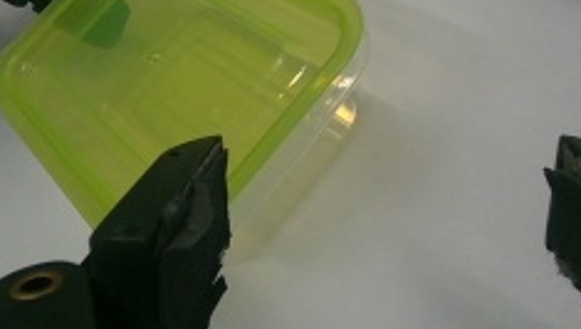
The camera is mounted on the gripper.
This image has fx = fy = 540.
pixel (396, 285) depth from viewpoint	18 centimetres.
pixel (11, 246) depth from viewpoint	27 centimetres.
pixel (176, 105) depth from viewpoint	24 centimetres.
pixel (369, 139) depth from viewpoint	21 centimetres.
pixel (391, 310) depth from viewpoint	18 centimetres.
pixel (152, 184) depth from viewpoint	9 centimetres.
